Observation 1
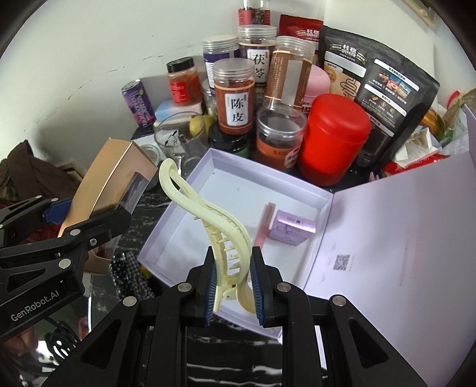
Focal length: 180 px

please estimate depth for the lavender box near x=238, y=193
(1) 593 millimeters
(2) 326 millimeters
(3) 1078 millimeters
(2) 326 millimeters
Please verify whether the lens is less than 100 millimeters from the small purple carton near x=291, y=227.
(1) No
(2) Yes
(1) No
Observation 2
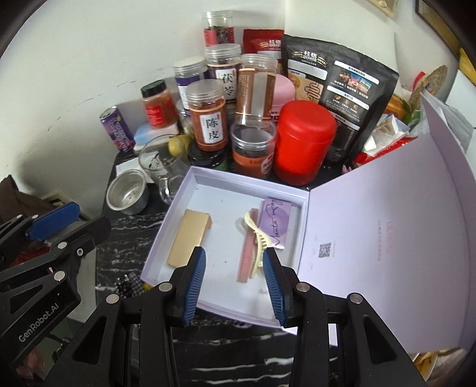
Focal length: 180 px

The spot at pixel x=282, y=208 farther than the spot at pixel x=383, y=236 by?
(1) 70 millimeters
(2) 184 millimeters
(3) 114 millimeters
(2) 184 millimeters
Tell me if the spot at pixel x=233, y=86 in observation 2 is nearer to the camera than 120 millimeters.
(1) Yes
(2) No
(2) No
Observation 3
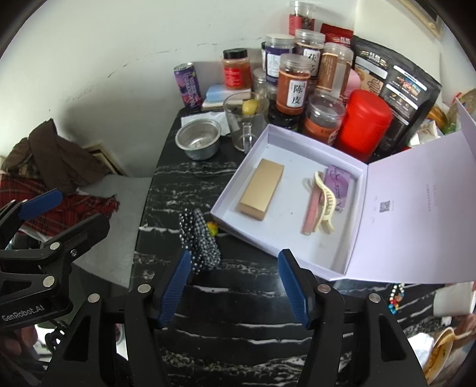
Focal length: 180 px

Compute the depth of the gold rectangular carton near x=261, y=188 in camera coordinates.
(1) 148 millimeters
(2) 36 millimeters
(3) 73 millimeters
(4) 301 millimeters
(4) 301 millimeters
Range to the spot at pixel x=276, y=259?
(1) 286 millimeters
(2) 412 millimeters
(1) 286 millimeters
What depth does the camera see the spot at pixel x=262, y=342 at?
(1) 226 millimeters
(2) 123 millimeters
(1) 226 millimeters
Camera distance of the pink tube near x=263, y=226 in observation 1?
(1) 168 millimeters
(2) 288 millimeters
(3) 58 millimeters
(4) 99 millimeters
(2) 288 millimeters
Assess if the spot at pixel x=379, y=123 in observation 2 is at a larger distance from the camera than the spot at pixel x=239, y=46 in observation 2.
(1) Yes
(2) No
(1) Yes
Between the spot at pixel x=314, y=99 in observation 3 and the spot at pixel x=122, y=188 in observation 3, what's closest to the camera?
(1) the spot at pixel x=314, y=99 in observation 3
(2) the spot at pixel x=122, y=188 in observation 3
(1) the spot at pixel x=314, y=99 in observation 3
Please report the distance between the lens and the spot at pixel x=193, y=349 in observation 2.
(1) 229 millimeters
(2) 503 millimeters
(1) 229 millimeters
